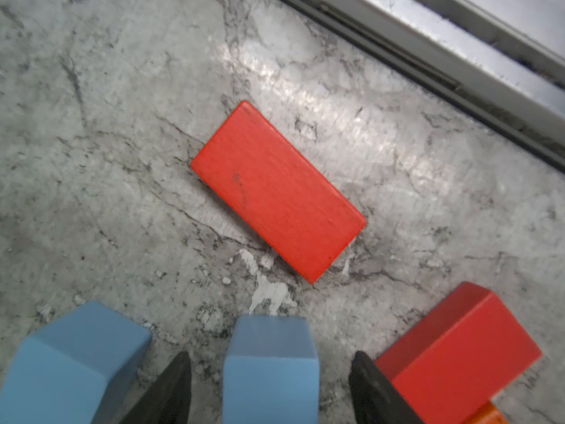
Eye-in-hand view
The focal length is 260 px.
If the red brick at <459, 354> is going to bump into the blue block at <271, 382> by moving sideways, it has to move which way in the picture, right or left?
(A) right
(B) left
B
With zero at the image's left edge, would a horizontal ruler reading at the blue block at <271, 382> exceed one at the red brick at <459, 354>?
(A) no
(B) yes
A
